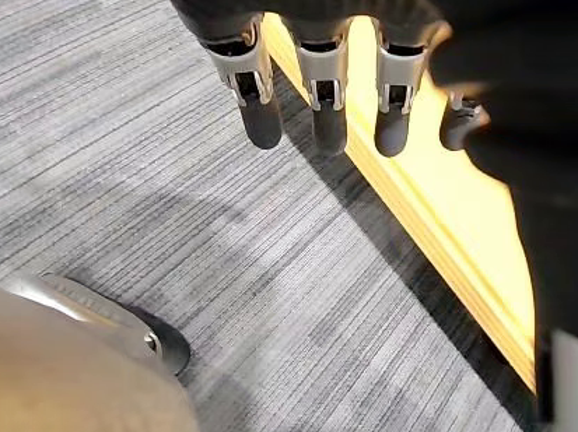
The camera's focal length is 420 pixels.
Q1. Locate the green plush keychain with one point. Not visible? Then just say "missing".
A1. missing

Q2. What's nearer the camera in this picture, the point at [405, 372] or the point at [545, 401]?
A2. the point at [545, 401]

Q3. Find the depth of the point at [256, 263]. Round it. Say it as you would aloud.
A3. sixty-one centimetres

